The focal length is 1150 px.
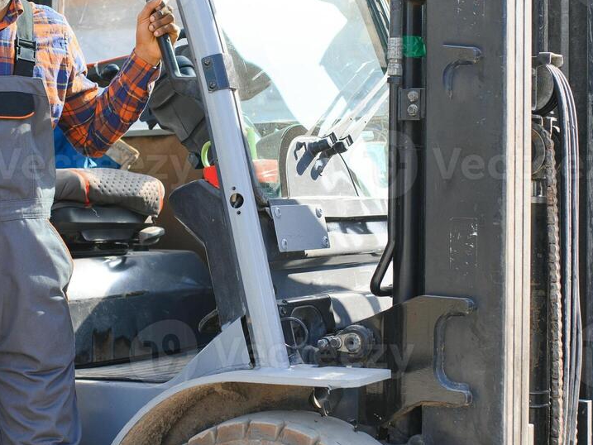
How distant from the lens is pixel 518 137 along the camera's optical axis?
108 inches

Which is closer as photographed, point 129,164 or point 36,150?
point 36,150

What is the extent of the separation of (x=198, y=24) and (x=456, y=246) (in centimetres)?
84

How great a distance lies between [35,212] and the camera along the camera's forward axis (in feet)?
9.71

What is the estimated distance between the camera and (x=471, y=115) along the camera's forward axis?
2.72m

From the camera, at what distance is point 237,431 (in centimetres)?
278

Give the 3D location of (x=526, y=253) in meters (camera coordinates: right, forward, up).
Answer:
(0.55, 2.78, -0.07)

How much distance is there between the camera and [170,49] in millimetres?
3102

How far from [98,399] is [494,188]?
1327 millimetres

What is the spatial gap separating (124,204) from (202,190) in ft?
2.58

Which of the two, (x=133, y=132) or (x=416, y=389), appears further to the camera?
(x=133, y=132)

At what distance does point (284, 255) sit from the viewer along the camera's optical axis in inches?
115

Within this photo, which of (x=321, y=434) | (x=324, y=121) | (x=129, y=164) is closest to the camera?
(x=321, y=434)

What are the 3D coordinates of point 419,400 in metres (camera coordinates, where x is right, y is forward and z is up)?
(0.29, 2.75, -0.42)

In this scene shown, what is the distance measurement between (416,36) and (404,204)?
415 millimetres

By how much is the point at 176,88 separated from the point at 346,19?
0.74 metres

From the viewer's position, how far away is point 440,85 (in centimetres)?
275

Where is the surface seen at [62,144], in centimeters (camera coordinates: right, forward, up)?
(-83, 403, 28)

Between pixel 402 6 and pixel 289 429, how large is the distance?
1.06 metres

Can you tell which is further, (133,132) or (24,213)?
(133,132)

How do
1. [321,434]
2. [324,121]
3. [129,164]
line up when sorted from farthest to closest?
1. [129,164]
2. [324,121]
3. [321,434]

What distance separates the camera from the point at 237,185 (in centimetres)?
284

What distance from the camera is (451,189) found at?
2765 mm
